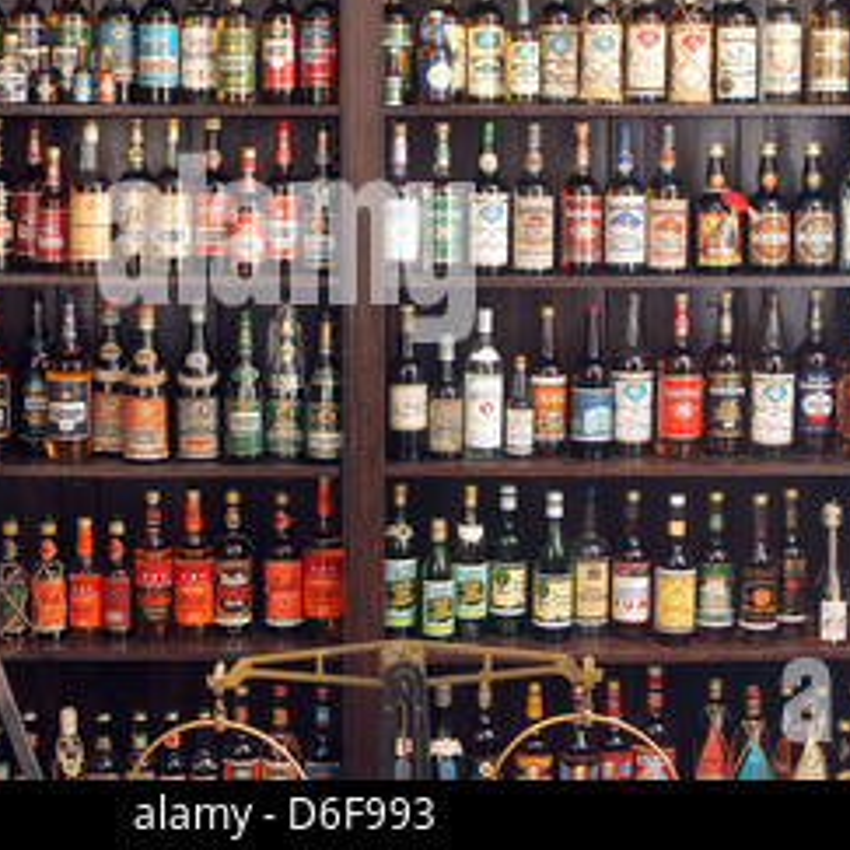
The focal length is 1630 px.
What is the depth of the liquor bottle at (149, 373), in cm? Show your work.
Endpoints: (145, 303), (145, 463)
Physical size ≈ 31.4 cm
Size in the image = 463 - 303 = 160 px
Distance = focal length × physical size / size in the image = 1630 × 31.4 / 160 = 319.9 cm
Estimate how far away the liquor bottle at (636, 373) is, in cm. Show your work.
Endpoints: (635, 292), (634, 455)
Physical size ≈ 32.5 cm
Size in the image = √((635 - 634)² + (455 - 292)²) = 163 px
Distance = focal length × physical size / size in the image = 1630 × 32.5 / 163 = 325.0 cm
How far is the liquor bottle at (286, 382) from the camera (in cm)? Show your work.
Endpoints: (284, 303), (284, 460)
Physical size ≈ 31.3 cm
Size in the image = 460 - 303 = 157 px
Distance = focal length × physical size / size in the image = 1630 × 31.3 / 157 = 325.0 cm
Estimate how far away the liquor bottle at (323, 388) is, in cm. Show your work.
Endpoints: (327, 314), (327, 463)
Physical size ≈ 29.2 cm
Size in the image = 463 - 314 = 149 px
Distance = focal length × physical size / size in the image = 1630 × 29.2 / 149 = 319.4 cm
